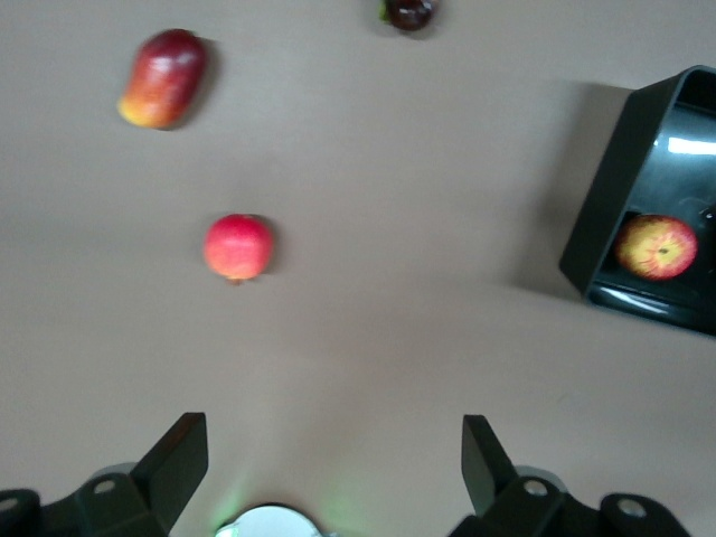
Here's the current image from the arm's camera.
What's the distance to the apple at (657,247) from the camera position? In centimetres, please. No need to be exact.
47 centimetres.

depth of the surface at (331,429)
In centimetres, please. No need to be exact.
It's roughly 64 centimetres from the lens.

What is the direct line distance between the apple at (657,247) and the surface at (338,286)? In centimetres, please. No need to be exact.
They're about 37 centimetres apart.

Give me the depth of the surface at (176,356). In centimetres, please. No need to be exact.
Looks like 62 centimetres.

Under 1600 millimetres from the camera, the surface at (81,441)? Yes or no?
Yes

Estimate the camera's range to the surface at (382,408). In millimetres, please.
It's about 627 millimetres away.

